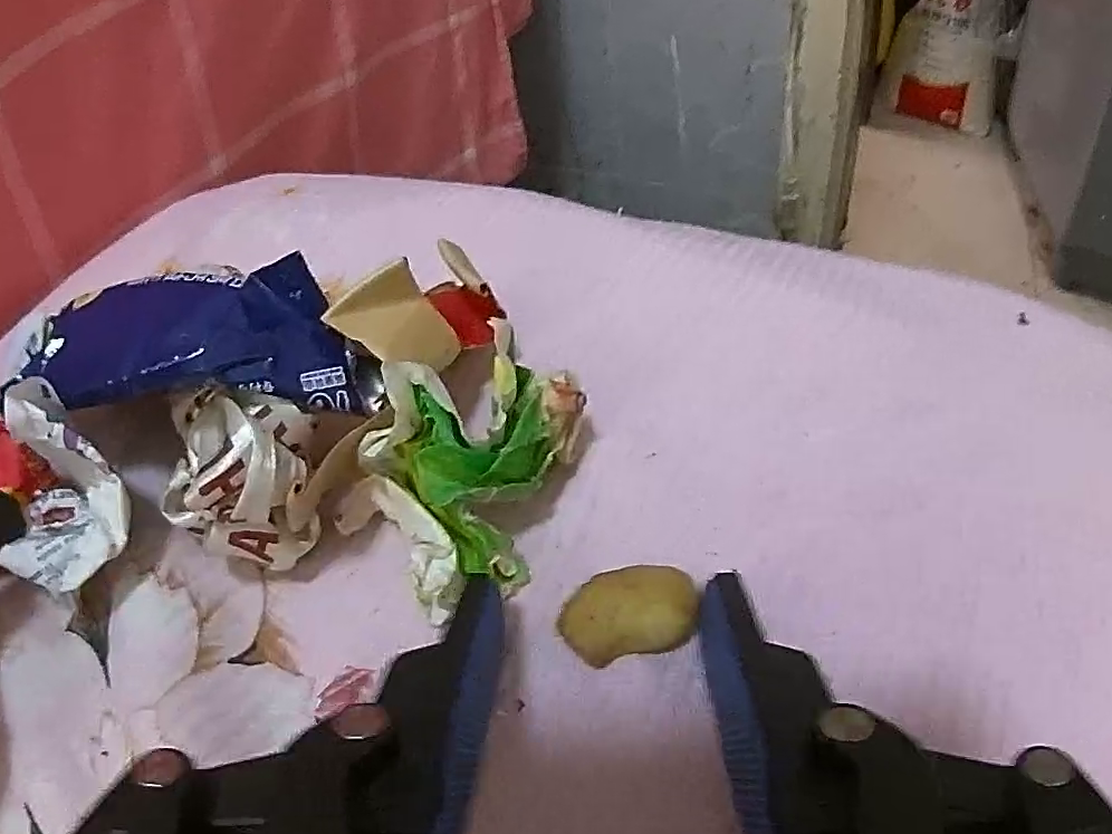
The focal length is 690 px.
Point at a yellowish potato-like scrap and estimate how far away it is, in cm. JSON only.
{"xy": [631, 615], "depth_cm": 11.7}
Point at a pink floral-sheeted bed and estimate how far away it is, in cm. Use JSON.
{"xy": [936, 452], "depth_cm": 13.6}
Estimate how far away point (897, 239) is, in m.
0.99
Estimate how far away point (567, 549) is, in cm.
13.3
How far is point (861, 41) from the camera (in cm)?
50.6
